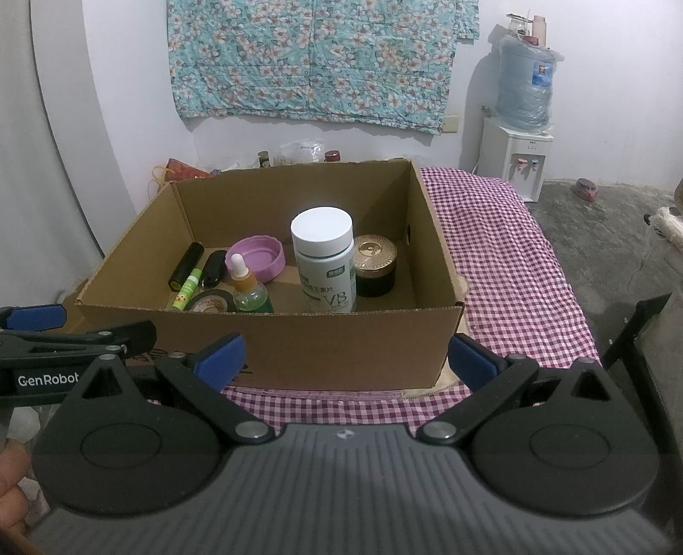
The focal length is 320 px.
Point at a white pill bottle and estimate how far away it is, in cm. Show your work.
Pixel: (321, 232)
Opposite edges: (296, 263), (353, 258)
Size in the image = √((353 - 296)² + (263 - 258)²) = 57 px
Real size ≈ 4.8 cm
Depth = focal length × real size / size in the image = 320 × 4.8 / 57 = 26.9 cm
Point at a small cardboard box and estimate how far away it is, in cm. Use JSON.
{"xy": [392, 343], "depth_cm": 21.9}
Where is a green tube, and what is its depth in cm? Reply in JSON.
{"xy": [191, 284], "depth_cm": 42.0}
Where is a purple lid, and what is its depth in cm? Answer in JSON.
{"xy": [261, 253], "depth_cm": 44.5}
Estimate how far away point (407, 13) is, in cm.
102.2
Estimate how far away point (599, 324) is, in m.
0.88
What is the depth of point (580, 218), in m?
1.28
